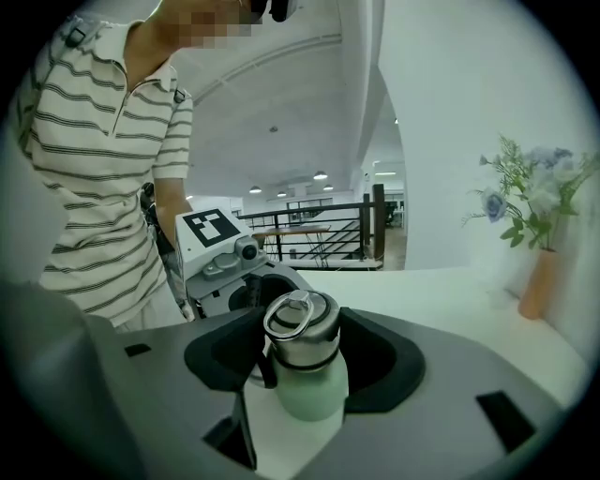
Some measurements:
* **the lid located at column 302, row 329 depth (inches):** 3
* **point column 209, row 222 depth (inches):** 6
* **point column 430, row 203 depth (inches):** 20
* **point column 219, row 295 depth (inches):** 5
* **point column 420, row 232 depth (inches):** 25
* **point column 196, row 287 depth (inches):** 4
